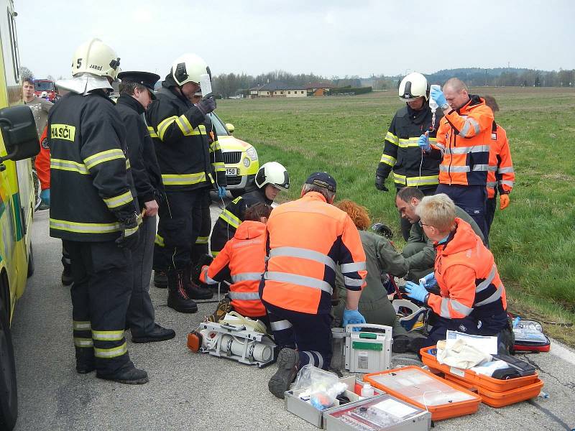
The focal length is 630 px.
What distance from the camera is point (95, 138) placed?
4281mm

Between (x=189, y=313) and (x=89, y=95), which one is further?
(x=189, y=313)

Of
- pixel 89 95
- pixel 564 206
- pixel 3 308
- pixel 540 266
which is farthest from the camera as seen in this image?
pixel 564 206

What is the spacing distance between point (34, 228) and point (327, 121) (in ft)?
103

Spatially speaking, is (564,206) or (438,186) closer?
(438,186)

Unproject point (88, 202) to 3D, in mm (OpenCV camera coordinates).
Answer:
(-1399, -94, 4406)

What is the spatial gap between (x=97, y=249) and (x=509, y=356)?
307cm

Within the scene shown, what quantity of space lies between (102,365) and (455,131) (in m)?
4.27

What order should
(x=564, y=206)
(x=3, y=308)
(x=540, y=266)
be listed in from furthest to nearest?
(x=564, y=206) → (x=540, y=266) → (x=3, y=308)

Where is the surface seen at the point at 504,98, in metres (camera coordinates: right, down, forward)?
(23.43, -12.67, 67.44)

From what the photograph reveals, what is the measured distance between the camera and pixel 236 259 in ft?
18.0

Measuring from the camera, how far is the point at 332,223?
4.54 metres

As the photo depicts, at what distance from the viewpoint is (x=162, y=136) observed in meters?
6.16

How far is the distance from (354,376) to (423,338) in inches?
40.2

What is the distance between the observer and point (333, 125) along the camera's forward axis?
120 feet

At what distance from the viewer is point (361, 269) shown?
4637mm

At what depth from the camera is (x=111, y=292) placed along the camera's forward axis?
15.0 feet

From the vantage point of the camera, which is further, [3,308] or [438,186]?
[438,186]

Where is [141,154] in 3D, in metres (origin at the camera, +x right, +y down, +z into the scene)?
(-1.23, -0.51, 5.24)

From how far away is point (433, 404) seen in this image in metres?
4.07

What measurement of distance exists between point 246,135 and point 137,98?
2400cm

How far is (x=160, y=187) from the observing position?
18.6 ft

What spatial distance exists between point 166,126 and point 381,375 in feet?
10.5
